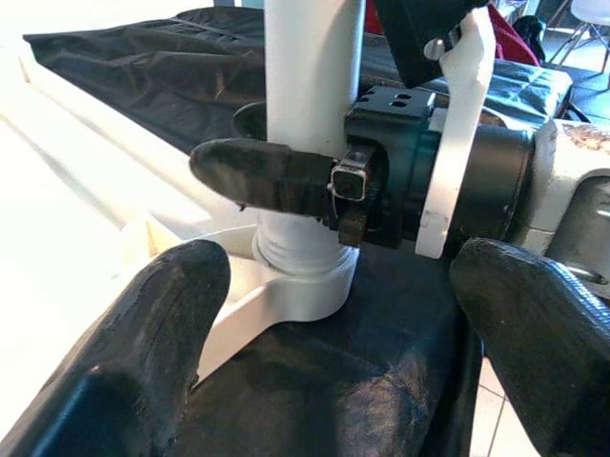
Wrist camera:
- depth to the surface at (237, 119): 194 mm.
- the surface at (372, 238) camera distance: 150 mm.
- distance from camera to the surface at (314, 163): 135 mm.
